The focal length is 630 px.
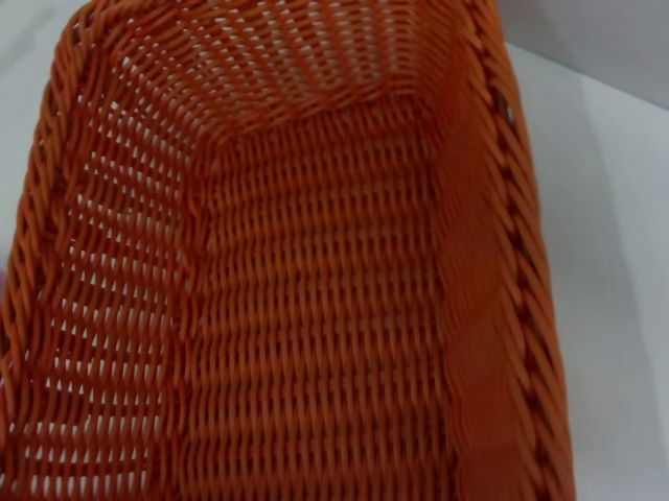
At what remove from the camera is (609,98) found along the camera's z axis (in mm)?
297

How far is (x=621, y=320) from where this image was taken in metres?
0.26

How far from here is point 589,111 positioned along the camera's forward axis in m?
0.30

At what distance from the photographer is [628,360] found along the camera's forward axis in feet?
0.83

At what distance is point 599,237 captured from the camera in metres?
0.28

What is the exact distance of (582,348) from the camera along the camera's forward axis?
261 millimetres

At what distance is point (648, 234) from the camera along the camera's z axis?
269 millimetres

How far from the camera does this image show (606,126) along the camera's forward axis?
293 millimetres

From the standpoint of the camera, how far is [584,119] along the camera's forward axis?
0.30 metres
